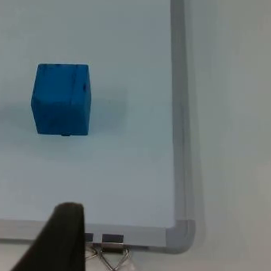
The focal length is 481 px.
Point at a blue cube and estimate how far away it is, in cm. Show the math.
Position in the image: (61, 99)
Endpoints: (60, 135), (61, 64)
Size in pixels = sqrt((61 - 60)**2 + (135 - 64)**2) = 71 px
Actual size ~ 6.8 cm
Distance = focal length * actual size / size in pixels = 481 * 6.8 / 71 = 46.1 cm
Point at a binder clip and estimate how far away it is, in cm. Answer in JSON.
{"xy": [113, 252], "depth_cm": 39.9}
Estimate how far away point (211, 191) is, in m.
0.430
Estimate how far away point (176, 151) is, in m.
0.454
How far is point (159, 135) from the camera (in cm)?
46.5
